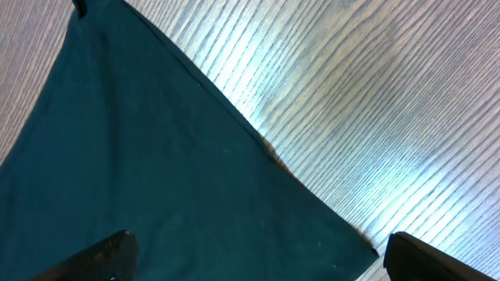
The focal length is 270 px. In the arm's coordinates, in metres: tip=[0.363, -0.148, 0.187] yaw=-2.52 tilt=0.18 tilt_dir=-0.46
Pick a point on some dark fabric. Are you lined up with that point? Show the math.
Dark fabric: pixel (140, 157)
Going straight down, the gripper lands at: (278, 132)
Error right in the image ≈ -0.156 m
Error up in the image ≈ -0.034 m
Image right, in the arm's axes = (cos(yaw), sin(yaw)) = (cos(-2.52), sin(-2.52)) = (-0.813, -0.582)
Image up, in the arm's axes = (-sin(yaw), cos(yaw)) = (0.582, -0.813)
Move = error right * image right + error up * image up = -0.156 * (-0.813, -0.582) + (-0.034) * (0.582, -0.813) = (0.107, 0.118) m
Goal = tip + move = (0.363, -0.148) + (0.107, 0.118) = (0.470, -0.030) m
Distance to move = sqrt(0.107^2 + 0.118^2) = 0.159 m
Lined up (within 0.02 m)? 0.159 >= 0.02, so no
